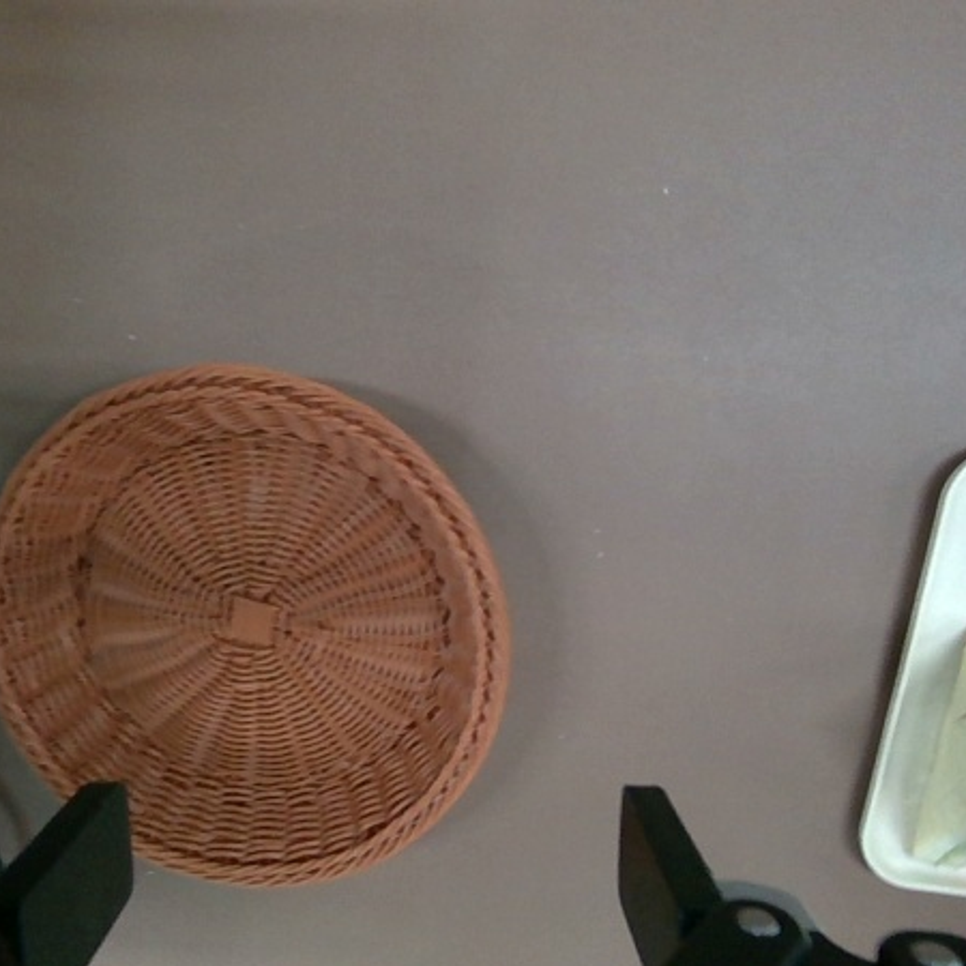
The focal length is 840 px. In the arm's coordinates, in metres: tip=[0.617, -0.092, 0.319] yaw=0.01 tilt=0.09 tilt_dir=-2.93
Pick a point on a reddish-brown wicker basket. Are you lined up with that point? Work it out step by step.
Reddish-brown wicker basket: pixel (245, 621)
Spot straight below the gripper: (464, 535)
Gap right in the image ≈ -0.129 m
Gap up in the image ≈ -0.058 m
Image right, in the arm's axes = (cos(yaw), sin(yaw)) = (cos(0.01), sin(0.01)) = (1.000, 0.010)
Image up, in the arm's axes = (-sin(yaw), cos(yaw)) = (-0.010, 1.000)
Move = gap right × image right + gap up × image up = -0.129 × (1.000, 0.010) + (-0.058) × (-0.010, 1.000) = (-0.128, -0.059) m
New position = tip + move = (0.617, -0.092) + (-0.128, -0.059) = (0.489, -0.151) m
Length of the move = √((-0.128)² + (-0.059)²) = 0.141 m
Lined up (within 0.02 m)? 0.141 ≥ 0.02, so no
